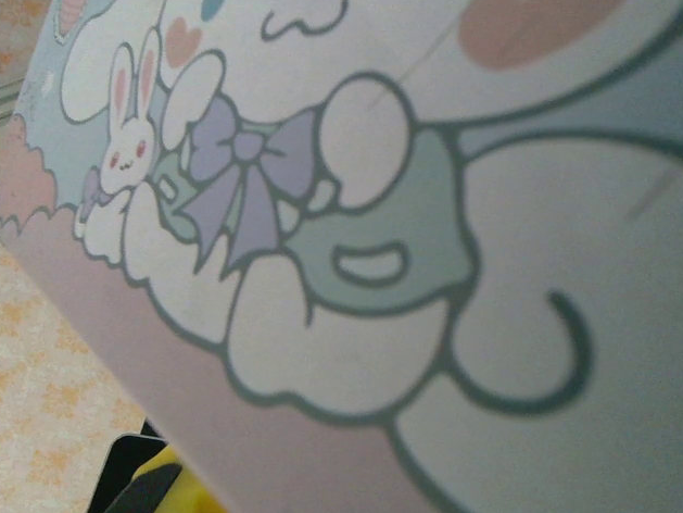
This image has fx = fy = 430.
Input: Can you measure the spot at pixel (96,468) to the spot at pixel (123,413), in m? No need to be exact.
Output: approx. 0.08 m
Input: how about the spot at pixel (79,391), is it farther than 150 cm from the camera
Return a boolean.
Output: false
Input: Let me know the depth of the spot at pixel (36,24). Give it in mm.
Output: approx. 512 mm
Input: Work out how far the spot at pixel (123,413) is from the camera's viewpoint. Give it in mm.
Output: approx. 635 mm
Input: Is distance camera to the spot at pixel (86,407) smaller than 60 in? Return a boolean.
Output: true
